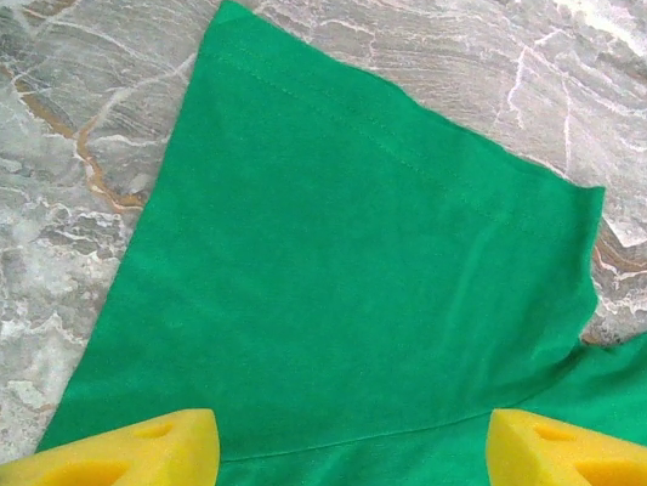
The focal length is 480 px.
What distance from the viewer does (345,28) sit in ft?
0.630

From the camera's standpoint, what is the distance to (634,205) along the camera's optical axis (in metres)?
0.203

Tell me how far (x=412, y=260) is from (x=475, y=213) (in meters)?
0.033

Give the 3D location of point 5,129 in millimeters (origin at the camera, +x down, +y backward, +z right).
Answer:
(-38, -165, -107)

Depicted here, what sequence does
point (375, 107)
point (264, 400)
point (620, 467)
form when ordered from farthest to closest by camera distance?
point (375, 107) → point (264, 400) → point (620, 467)

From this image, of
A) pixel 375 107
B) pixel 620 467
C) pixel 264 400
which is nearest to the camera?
pixel 620 467

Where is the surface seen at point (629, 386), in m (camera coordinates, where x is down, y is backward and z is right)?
(0.058, -0.184, 0.124)

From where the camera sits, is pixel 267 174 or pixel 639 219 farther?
pixel 639 219

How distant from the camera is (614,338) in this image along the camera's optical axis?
7.51 inches

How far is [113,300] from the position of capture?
160mm

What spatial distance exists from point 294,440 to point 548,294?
0.112 meters

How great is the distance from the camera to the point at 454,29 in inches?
7.90

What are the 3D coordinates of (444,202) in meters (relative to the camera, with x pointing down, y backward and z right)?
(-0.016, -0.184, 0.047)

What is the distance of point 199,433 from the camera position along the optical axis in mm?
84

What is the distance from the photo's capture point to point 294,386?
16.3 cm

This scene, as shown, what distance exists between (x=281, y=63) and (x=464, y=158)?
3.14 inches

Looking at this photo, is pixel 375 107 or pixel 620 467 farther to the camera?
pixel 375 107

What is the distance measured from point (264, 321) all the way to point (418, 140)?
0.091 m

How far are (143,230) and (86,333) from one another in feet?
0.126

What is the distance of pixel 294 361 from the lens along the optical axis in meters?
0.165

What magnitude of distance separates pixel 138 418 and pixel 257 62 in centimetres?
13.2

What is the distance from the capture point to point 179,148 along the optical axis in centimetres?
17.1

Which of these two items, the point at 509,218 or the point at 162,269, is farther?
the point at 509,218
